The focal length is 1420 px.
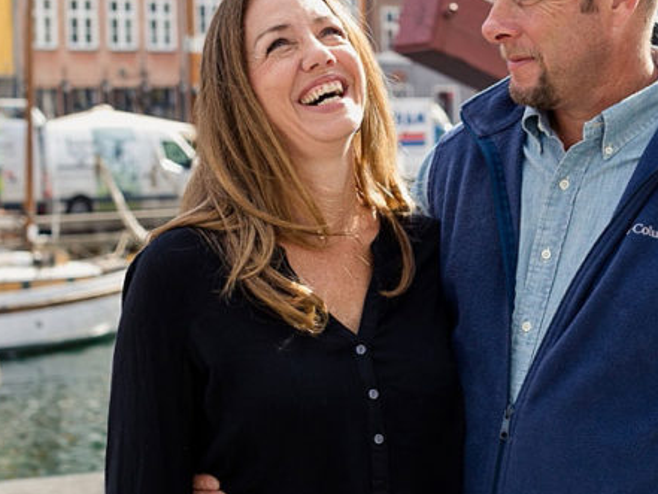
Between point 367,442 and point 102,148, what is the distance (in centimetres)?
2651

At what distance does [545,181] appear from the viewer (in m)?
2.31

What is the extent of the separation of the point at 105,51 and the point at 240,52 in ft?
112

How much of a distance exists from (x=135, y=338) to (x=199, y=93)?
1.43 ft

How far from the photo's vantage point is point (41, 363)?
2009 cm

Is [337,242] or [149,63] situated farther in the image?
[149,63]

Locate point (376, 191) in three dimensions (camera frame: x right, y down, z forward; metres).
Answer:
(0.08, -0.09, 2.38)

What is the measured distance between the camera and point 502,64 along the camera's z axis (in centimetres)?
460

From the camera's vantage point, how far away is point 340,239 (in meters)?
2.30

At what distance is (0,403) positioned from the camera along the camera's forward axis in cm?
1701

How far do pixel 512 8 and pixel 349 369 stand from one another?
0.65 metres

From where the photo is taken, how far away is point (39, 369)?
19635 mm

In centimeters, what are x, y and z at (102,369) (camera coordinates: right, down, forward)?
(-314, 169, 1984)

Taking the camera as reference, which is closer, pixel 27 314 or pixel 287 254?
pixel 287 254

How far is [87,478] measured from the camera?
6244 millimetres

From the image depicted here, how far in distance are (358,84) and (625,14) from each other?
443 mm

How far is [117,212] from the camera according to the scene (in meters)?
27.5

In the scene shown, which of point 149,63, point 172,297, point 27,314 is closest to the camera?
point 172,297

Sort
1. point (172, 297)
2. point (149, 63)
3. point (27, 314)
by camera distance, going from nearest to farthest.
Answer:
point (172, 297) < point (27, 314) < point (149, 63)

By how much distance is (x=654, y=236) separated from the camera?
2.09 meters

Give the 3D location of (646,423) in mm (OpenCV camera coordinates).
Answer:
(461, 255, 2068)

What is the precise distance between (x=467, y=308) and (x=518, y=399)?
19 cm

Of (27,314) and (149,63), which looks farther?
(149,63)
